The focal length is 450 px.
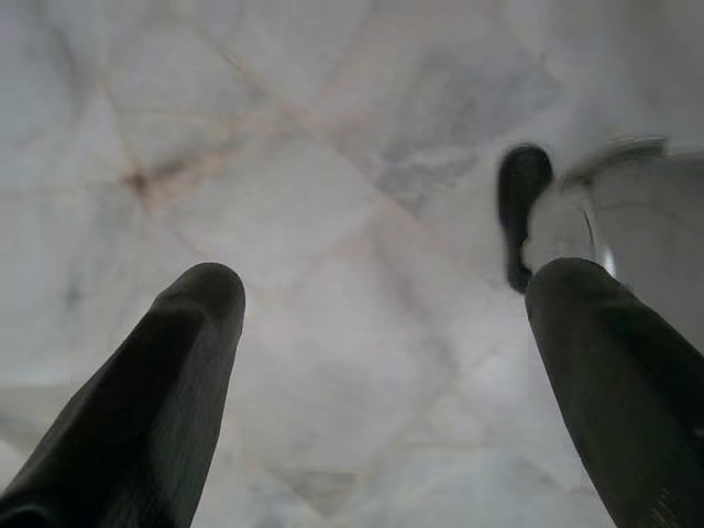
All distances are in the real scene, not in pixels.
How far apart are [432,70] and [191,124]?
326 millimetres

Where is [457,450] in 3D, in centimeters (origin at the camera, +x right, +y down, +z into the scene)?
(14.9, 27.7, 64.9)

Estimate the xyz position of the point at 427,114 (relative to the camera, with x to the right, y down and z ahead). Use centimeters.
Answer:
(9.2, -18.6, 57.1)

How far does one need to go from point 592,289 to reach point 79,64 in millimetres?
721

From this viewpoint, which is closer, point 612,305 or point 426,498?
point 612,305

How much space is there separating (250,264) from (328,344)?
6.26 inches

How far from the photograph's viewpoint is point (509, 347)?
0.612 metres

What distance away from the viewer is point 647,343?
68 millimetres

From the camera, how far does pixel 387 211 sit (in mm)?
597

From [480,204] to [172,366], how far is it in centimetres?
55.8

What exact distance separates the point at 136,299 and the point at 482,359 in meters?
0.506

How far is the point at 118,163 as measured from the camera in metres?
0.624

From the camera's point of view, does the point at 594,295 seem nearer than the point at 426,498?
Yes

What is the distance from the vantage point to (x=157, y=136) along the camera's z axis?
0.612 meters

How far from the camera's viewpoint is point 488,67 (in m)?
0.553

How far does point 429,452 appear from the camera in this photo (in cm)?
65.4

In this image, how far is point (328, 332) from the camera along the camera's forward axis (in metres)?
0.637

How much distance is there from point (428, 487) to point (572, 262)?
0.668 metres

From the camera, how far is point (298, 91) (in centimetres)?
58.2

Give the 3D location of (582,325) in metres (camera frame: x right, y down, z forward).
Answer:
(0.041, 0.012, 0.081)
